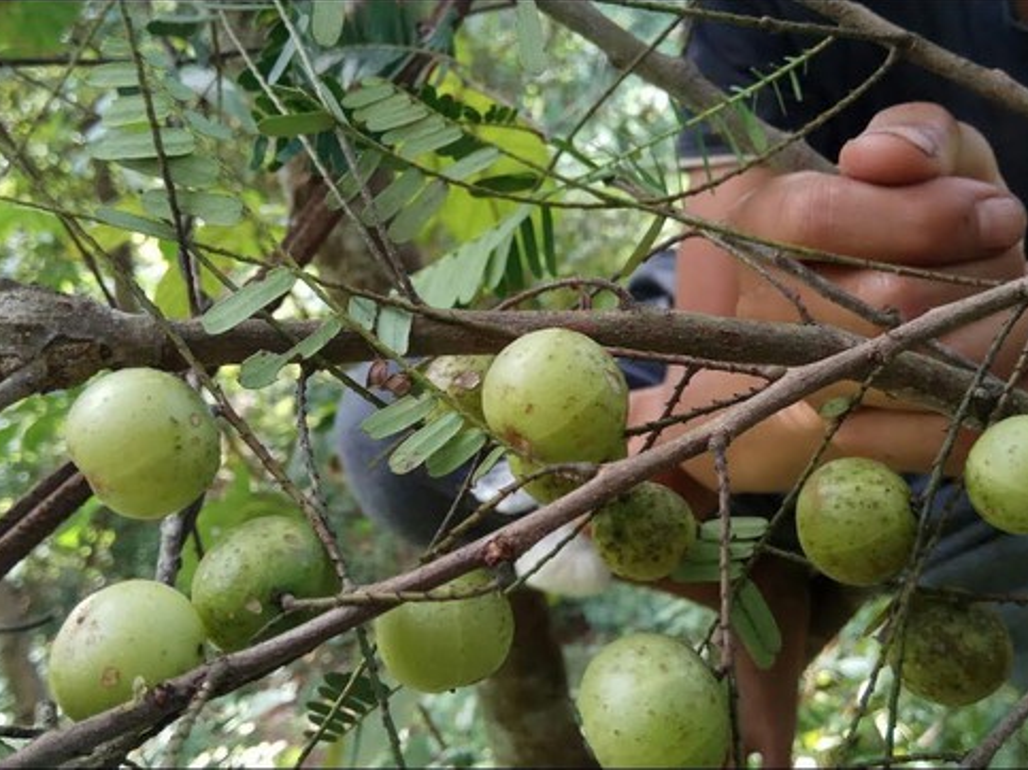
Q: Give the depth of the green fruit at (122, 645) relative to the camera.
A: Around 33.5 centimetres.
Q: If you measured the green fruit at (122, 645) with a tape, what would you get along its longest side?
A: Around 2.9 centimetres.
